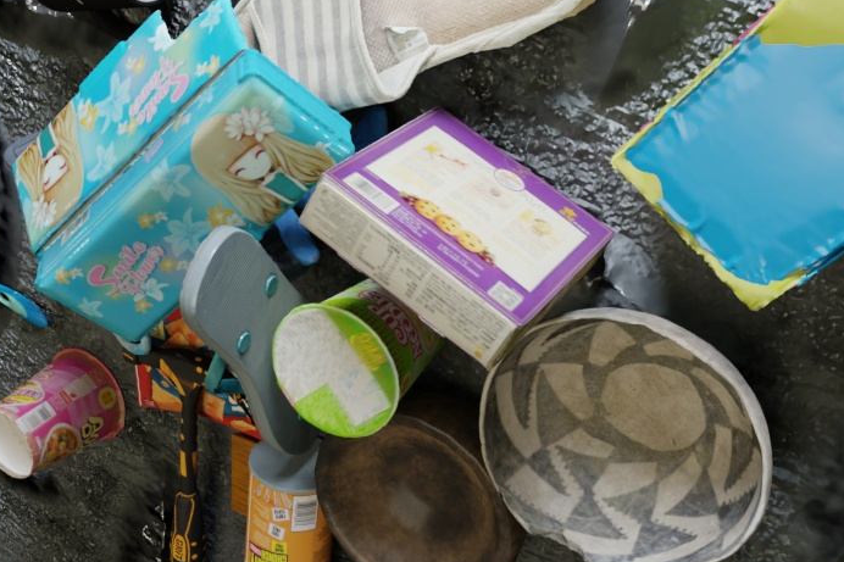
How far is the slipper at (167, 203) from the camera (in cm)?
87.3
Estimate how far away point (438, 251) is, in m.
0.657
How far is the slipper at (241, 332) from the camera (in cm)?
79.7
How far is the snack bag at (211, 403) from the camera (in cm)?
93.6
